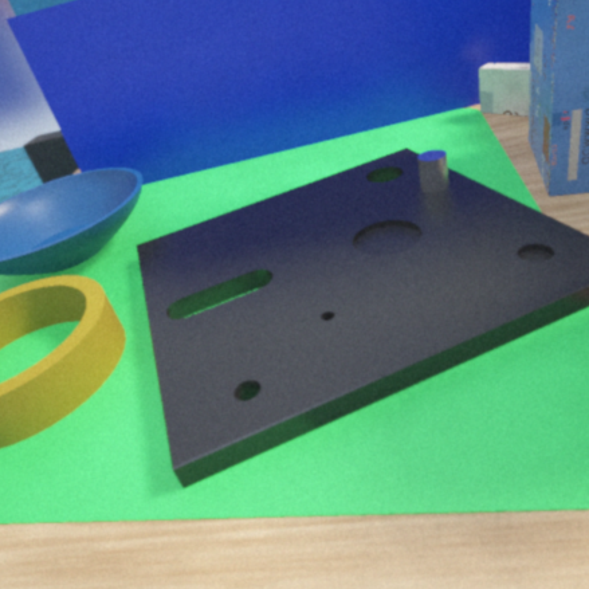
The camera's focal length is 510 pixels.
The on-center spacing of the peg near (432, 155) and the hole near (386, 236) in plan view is 56 millimeters.
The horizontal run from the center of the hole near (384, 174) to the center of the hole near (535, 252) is 123 millimeters.
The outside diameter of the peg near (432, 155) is 15 millimeters.
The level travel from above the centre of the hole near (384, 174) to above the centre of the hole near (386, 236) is 76 millimeters.
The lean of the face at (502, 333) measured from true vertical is 1°.
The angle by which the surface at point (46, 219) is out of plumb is 53°.
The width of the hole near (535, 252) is 14 millimeters.
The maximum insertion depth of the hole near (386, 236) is 4 millimeters.
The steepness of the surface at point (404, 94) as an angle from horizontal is 90°.
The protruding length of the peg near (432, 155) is 19 millimeters.
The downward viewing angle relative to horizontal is 34°.
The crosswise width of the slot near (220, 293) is 18 millimeters.
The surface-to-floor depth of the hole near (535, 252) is 3 millimeters.
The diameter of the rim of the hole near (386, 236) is 34 millimeters.
